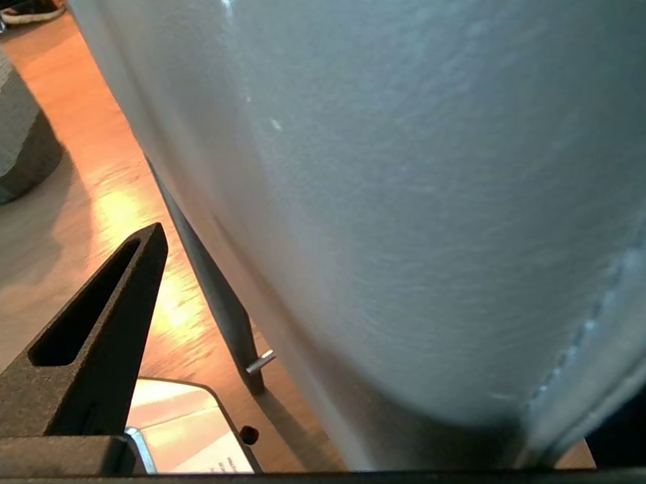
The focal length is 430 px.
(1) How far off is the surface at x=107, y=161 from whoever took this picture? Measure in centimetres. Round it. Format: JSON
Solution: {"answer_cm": 125}
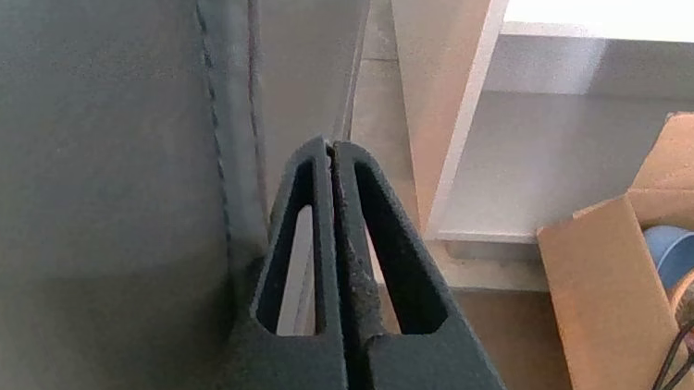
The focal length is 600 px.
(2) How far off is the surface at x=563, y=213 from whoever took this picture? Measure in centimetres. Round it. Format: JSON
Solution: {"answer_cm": 88}
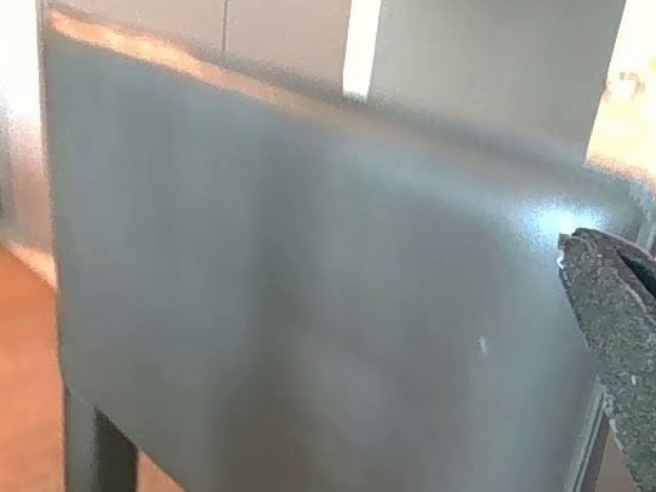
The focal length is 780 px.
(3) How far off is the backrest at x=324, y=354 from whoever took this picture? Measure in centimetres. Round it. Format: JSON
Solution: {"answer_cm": 31}
